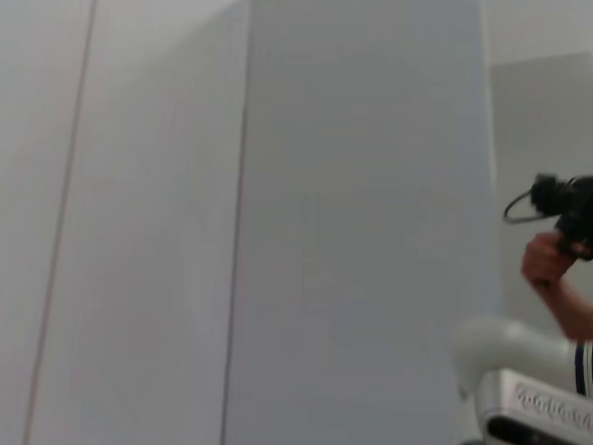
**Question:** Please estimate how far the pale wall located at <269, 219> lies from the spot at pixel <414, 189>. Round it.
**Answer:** 0.23 metres

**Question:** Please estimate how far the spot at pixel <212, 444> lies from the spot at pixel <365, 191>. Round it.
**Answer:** 0.44 metres

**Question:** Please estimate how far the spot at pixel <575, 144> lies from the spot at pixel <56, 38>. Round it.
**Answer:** 1.88 metres

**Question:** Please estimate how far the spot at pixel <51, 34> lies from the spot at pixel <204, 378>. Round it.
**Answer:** 0.49 metres

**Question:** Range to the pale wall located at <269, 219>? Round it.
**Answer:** 1.00 metres

